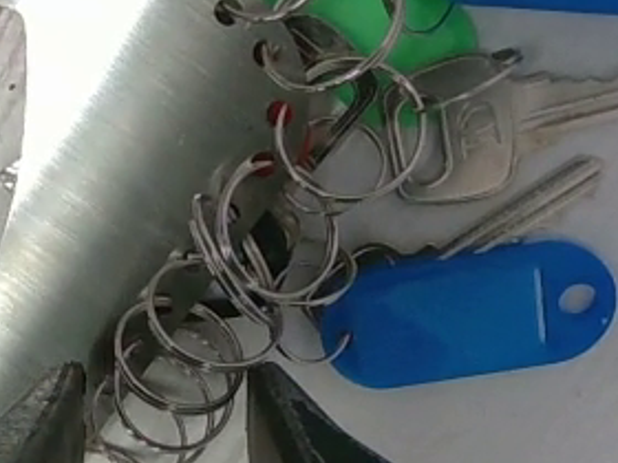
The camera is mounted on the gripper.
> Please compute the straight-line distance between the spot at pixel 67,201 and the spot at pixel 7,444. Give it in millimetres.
58 mm.
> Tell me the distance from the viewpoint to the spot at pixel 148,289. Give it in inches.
5.8 in.
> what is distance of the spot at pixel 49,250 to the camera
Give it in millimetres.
149 mm.
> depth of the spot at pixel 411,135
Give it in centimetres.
14.5 cm.
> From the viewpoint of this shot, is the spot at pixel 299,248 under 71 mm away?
Nope.
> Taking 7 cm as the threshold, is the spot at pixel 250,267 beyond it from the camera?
Yep.
